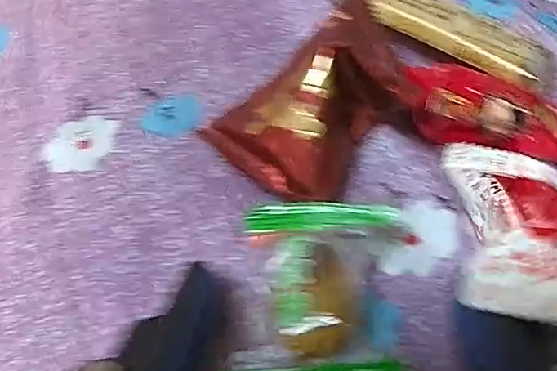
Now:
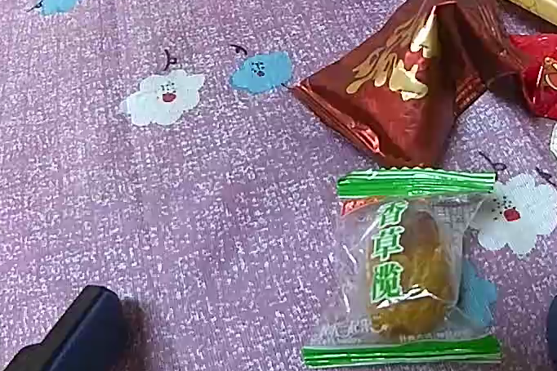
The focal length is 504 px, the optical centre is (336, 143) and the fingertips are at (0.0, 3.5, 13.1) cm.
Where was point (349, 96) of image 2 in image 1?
[253, 137]
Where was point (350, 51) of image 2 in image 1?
[255, 92]
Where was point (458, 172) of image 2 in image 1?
[356, 205]
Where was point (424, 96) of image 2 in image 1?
[322, 134]
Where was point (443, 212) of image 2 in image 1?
[343, 243]
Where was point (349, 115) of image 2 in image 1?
[255, 155]
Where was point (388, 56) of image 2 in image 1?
[286, 98]
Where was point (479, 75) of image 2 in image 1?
[376, 110]
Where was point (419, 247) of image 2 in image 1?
[324, 277]
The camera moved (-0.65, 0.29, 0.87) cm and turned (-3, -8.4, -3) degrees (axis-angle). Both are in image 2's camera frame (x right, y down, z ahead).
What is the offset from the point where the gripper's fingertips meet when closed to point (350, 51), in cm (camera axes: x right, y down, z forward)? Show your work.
In image 1: (255, 92)
Lens distortion: too large to triangulate
Depth by eye ≈ 15.4 cm
Right of the camera = (x - centre x) * depth / focal length = (350 - 336) * 15.4 / 504 = 0.4 cm
Down from the camera = (y - centre y) * depth / focal length = (51 - 143) * 15.4 / 504 = -2.8 cm
Offset = (right, down, depth) - fingertips = (0.4, -2.8, 15.4) - (0.0, 3.5, 13.1) = (0.4, -6.3, 2.3) cm
Would the fingertips close on that exact spot? no
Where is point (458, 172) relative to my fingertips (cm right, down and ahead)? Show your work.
In image 1: (356, 205)
Lens distortion: too large to triangulate
Depth by eye ≈ 13.7 cm
Right of the camera = (x - centre x) * depth / focal length = (458 - 336) * 13.7 / 504 = 3.3 cm
Down from the camera = (y - centre y) * depth / focal length = (172 - 143) * 13.7 / 504 = 0.8 cm
Offset = (right, down, depth) - fingertips = (3.3, 0.8, 13.7) - (0.0, 3.5, 13.1) = (3.3, -2.7, 0.6) cm
Would the fingertips close on that exact spot? no
